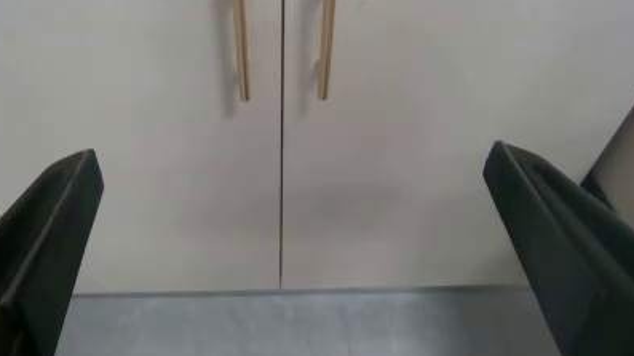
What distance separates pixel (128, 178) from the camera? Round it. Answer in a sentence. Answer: The range from the camera to pixel (128, 178) is 62 centimeters.
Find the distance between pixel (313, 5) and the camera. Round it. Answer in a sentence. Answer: From the lens, pixel (313, 5) is about 48 centimeters away.
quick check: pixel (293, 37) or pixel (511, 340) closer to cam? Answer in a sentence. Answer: Weighing pixel (293, 37) against pixel (511, 340) for camera distance, the nearer is pixel (293, 37).
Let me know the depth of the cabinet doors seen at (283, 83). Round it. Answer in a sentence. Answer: The cabinet doors seen at (283, 83) has a depth from the camera of 54 centimeters.
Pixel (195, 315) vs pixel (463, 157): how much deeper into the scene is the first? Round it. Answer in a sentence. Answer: With pixel (463, 157) set to zero depth, pixel (195, 315) sits at 25 centimeters.
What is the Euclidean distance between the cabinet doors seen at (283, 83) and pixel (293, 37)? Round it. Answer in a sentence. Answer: Measured point to point, the cabinet doors seen at (283, 83) and pixel (293, 37) are 6 centimeters apart.
